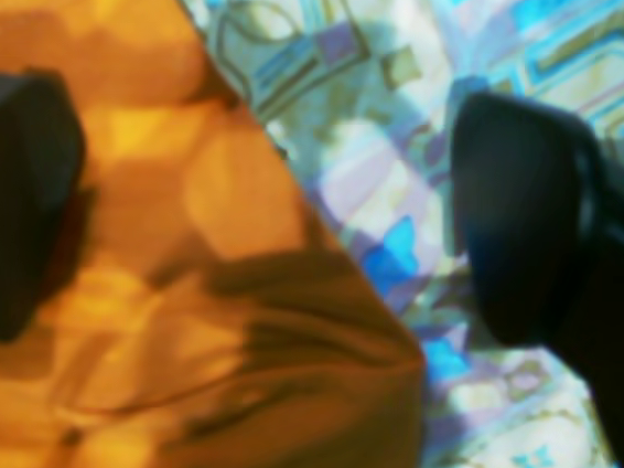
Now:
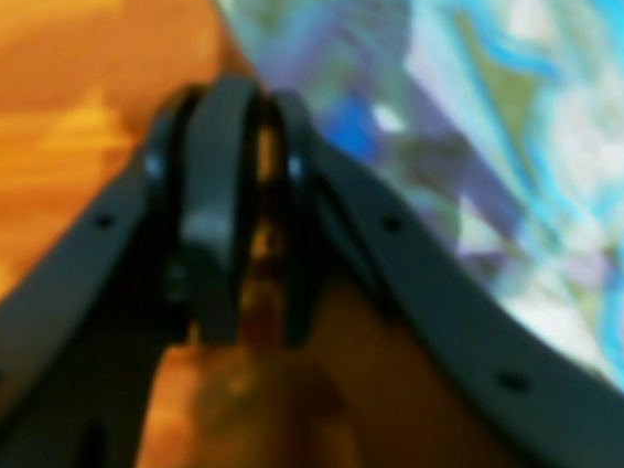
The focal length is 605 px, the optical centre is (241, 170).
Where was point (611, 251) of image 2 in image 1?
hidden
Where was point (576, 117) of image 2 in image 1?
hidden
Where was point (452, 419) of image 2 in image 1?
on the gripper
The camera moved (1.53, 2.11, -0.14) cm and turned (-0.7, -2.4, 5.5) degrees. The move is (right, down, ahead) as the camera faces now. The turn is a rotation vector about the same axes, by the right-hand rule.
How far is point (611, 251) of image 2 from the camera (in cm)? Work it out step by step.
Match in image 1: hidden, so can't triangulate
Estimated depth: about 15.9 cm
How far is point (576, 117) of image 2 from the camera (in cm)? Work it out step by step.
Match in image 1: hidden, so can't triangulate
Estimated depth: about 14.2 cm
